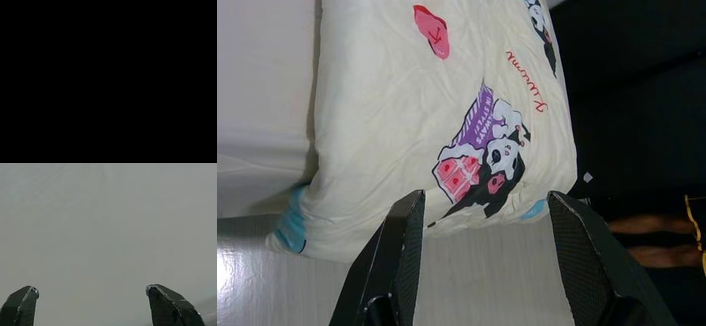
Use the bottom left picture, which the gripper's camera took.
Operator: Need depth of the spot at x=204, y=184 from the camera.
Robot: Looks like 38.7 cm.
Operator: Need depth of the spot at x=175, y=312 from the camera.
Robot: Looks like 8.9 cm.
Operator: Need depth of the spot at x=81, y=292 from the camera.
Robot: Looks like 30.7 cm.
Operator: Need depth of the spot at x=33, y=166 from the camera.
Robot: Looks like 40.2 cm.
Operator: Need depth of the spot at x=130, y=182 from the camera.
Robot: Looks like 38.5 cm.
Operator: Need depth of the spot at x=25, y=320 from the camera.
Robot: Looks like 8.8 cm.
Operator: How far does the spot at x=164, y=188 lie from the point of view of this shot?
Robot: Approximately 38.0 cm.
